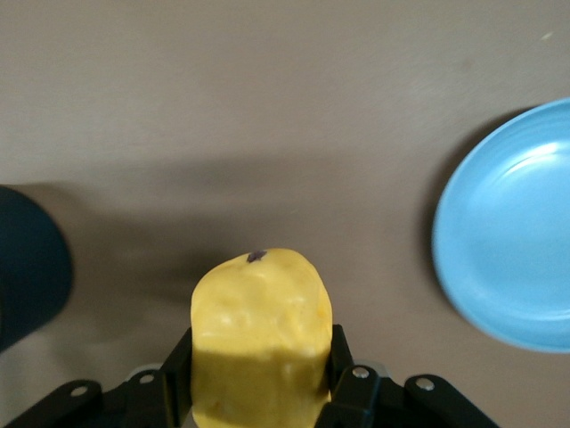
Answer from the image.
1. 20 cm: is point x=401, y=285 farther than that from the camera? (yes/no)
yes
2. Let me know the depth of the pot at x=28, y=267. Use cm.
29.3
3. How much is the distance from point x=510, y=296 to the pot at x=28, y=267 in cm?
41.1
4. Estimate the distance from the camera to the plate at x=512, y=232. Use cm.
27.8
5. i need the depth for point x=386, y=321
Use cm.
31.3
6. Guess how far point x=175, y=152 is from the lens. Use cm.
30.7
